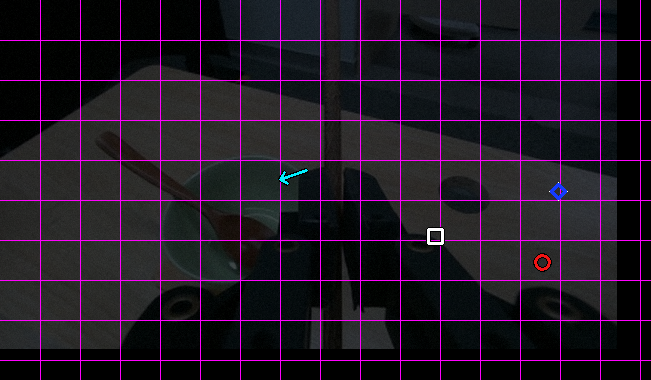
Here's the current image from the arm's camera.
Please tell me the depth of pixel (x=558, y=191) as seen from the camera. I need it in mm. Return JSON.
{"result_mm": 323}
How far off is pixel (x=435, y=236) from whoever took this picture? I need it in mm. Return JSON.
{"result_mm": 297}
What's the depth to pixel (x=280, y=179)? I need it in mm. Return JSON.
{"result_mm": 288}
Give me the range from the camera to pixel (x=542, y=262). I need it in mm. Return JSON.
{"result_mm": 273}
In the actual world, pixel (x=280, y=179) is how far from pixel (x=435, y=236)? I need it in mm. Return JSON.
{"result_mm": 155}
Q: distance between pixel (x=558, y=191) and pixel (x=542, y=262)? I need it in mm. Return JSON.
{"result_mm": 94}
